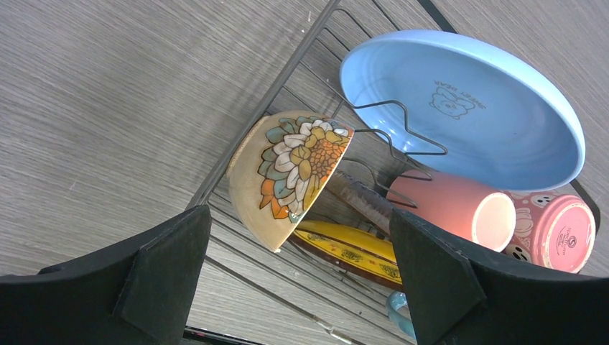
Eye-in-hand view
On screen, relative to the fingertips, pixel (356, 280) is lower.
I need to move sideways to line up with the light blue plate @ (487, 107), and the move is 5.9 in to the right.
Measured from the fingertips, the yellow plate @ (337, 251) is 7.4 in away.
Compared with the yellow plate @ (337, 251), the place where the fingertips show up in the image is higher.
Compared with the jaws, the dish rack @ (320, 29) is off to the right.
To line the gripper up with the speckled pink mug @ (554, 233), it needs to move 9.4 in to the right.
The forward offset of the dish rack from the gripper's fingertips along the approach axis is 9.4 in.
